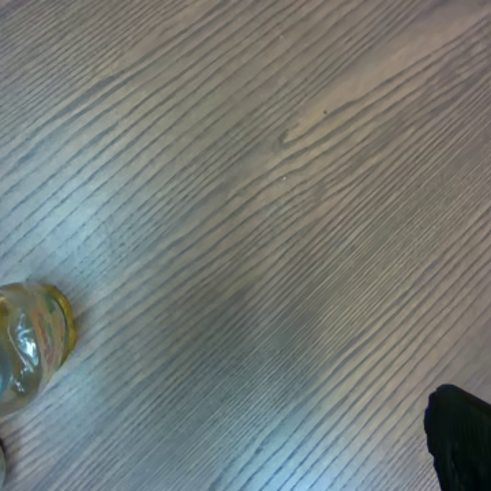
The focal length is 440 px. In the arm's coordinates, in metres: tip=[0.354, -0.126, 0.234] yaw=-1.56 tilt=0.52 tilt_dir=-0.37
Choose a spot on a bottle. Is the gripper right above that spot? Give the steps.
Bottle: pixel (3, 333)
Spot straight below the gripper: (149, 306)
Error right in the image ≈ -0.070 m
Error up in the image ≈ 0.001 m
Image right, in the arm's axes = (cos(yaw), sin(yaw)) = (cos(-1.56), sin(-1.56)) = (0.011, -1.000)
Image up, in the arm's axes = (-sin(yaw), cos(yaw)) = (1.000, 0.011)
Move = error right × image right + error up × image up = -0.070 × (0.011, -1.000) + 0.001 × (1.000, 0.011) = (0.000, 0.070) m
Target = tip + move = (0.354, -0.126) + (0.000, 0.070) = (0.354, -0.056) m
Length of the move = √(0.000² + 0.070²) = 0.070 m
Lined up (within 0.02 m)? 0.070 ≥ 0.02, so no
